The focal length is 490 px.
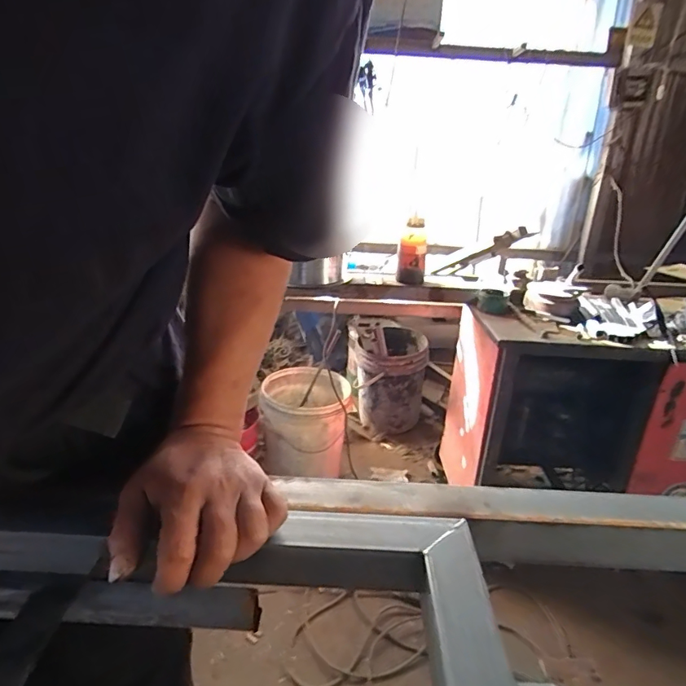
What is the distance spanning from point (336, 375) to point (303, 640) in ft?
2.73

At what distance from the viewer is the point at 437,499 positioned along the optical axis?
41.4cm

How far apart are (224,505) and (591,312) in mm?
1317

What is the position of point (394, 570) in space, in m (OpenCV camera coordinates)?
(0.039, 0.170, 0.362)

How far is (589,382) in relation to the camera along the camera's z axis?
136.5 cm

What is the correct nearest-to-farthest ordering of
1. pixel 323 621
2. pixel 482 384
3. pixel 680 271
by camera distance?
pixel 323 621 < pixel 482 384 < pixel 680 271

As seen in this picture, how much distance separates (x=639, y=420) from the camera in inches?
50.92

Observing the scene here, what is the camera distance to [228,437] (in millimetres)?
406

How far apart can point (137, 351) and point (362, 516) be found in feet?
0.71

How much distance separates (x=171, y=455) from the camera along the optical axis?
14.35 inches

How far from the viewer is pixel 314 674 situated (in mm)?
1127

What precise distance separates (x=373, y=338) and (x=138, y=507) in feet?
5.02

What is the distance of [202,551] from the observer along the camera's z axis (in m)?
0.32

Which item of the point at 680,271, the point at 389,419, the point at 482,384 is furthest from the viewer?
the point at 680,271

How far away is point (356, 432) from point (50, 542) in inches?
67.86

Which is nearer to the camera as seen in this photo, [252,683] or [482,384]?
[252,683]

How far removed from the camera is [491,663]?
277 mm

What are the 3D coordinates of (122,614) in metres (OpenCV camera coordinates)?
(-0.151, 0.186, 0.332)

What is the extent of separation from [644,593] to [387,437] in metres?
1.00

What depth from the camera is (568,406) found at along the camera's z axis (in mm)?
1446

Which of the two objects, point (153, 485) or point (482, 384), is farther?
point (482, 384)

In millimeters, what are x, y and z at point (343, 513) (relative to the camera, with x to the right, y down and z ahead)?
(0, 138, 392)
